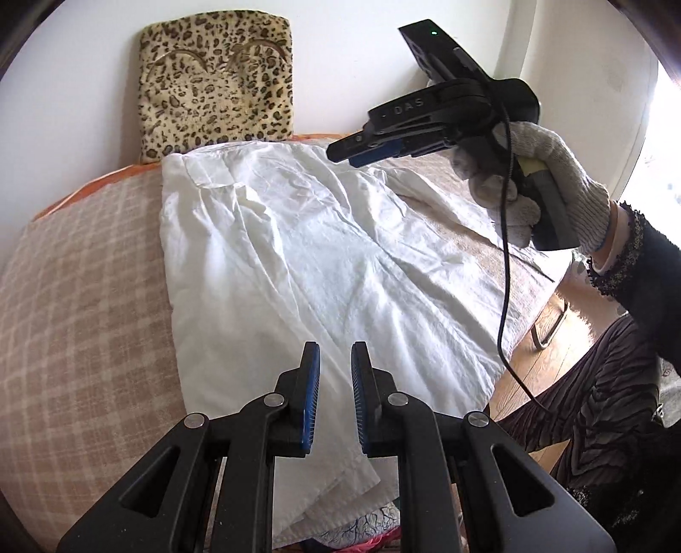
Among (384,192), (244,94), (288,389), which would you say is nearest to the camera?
(288,389)

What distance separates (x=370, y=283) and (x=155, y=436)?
0.664 ft

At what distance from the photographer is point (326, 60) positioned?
52.1 cm

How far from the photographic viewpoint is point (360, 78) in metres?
0.603

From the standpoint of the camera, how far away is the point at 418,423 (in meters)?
0.065

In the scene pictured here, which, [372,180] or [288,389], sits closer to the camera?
[288,389]

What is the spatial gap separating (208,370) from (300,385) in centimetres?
9.3

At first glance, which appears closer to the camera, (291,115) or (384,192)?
(384,192)

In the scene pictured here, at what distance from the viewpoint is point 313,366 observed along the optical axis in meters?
0.099

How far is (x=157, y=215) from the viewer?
26.8 cm

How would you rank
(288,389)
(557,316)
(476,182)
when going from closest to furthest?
(288,389) < (476,182) < (557,316)

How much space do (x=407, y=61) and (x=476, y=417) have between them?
97.1 cm

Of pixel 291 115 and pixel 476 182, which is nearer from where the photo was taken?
pixel 476 182

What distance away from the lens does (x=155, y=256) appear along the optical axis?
0.218 m

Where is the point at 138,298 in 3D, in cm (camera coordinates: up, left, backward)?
(-1.4, 17.0, -18.0)

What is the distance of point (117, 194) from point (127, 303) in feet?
0.894

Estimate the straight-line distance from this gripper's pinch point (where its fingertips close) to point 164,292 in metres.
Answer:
0.160

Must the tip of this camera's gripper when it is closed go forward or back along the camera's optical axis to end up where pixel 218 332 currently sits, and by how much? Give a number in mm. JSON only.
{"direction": "forward", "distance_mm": 34}

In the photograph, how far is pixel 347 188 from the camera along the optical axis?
342 mm

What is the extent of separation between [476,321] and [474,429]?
0.566 feet

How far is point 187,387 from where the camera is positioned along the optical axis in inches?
5.32

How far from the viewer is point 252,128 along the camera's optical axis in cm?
48.2

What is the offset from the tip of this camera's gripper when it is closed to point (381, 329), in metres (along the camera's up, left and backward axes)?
(-0.001, -0.035, -0.065)

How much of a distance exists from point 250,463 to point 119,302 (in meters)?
0.210

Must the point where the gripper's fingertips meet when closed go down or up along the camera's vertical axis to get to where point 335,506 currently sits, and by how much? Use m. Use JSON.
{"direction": "down", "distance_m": 0.087}

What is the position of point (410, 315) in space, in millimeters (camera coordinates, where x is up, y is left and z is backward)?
(-28, -61, -209)

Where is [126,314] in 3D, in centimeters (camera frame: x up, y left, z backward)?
(-2.7, 17.5, -16.7)
